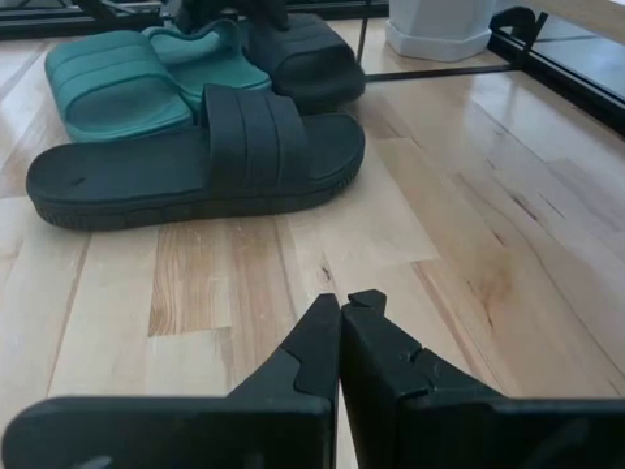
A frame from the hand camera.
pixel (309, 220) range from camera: 29.3 centimeters
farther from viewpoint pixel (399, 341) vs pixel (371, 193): Pixel (371, 193)
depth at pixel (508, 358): 21.6 centimeters
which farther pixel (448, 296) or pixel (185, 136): Pixel (185, 136)
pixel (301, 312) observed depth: 23.4 centimeters
